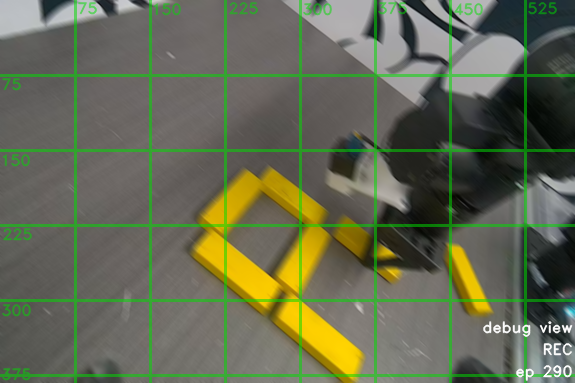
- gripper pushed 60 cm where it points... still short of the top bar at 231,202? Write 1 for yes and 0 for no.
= 0
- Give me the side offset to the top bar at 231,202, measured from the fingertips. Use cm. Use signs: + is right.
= -5.2
